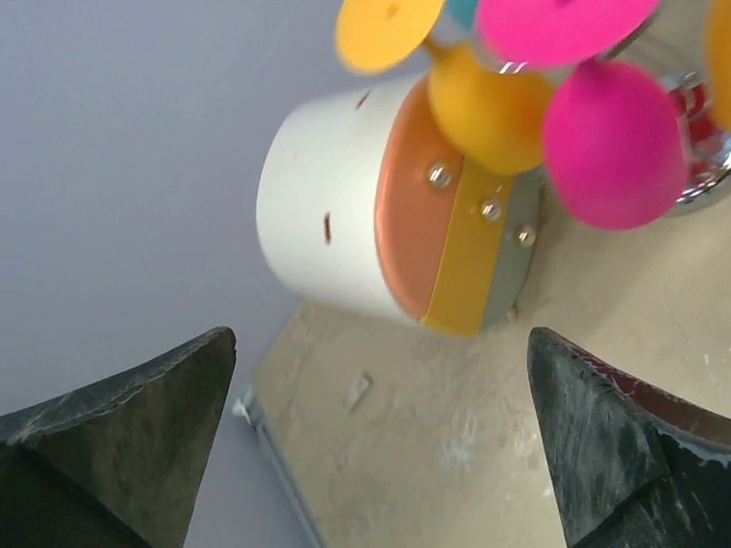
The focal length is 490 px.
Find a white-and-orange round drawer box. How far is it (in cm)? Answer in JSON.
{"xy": [380, 222], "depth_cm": 35.8}
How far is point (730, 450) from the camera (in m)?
0.06
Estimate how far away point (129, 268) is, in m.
0.60
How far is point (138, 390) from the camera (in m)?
0.09
